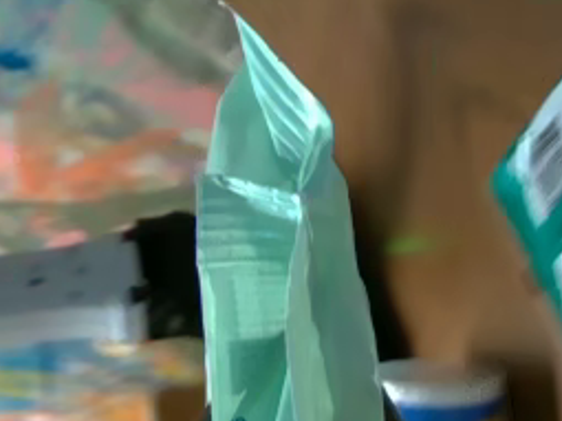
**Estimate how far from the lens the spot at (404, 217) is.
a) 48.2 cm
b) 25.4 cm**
a) 48.2 cm

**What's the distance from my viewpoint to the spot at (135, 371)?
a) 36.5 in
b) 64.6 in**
b) 64.6 in

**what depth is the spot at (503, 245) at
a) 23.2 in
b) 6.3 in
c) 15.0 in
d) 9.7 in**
c) 15.0 in

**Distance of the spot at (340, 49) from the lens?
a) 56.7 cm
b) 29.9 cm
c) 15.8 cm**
a) 56.7 cm

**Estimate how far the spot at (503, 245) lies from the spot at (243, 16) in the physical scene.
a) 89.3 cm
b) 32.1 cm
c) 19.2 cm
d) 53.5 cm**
d) 53.5 cm

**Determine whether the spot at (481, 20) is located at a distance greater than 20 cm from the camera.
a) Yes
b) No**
a) Yes

